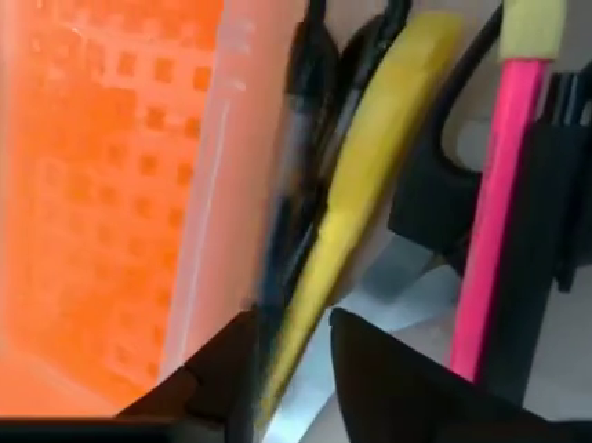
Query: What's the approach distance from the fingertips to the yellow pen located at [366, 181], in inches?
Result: 0.4
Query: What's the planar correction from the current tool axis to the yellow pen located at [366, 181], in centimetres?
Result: right 1.7 and up 3.4
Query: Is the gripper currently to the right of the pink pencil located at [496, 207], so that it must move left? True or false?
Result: False.
